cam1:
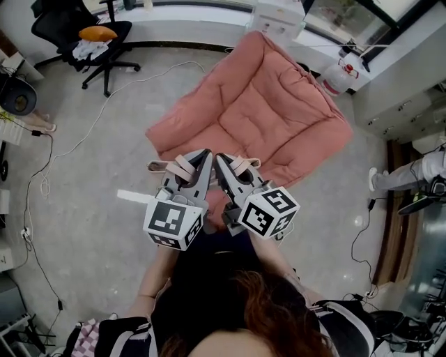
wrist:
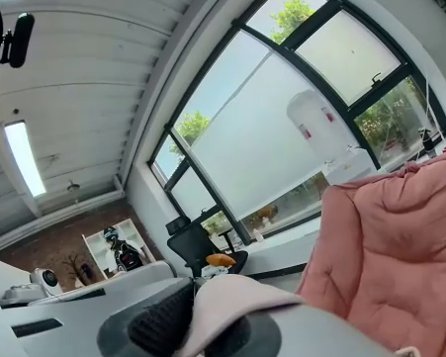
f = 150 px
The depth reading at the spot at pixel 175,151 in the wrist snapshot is 2.46 m.
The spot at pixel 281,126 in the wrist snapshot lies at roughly 1.61 m from the camera.
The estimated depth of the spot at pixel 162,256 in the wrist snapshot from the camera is 2.88 m.
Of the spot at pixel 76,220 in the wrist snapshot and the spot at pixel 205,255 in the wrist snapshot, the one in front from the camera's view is the spot at pixel 205,255 in the wrist snapshot.
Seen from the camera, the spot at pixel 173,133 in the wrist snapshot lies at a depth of 2.28 m.
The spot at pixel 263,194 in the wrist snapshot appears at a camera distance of 1.88 m.
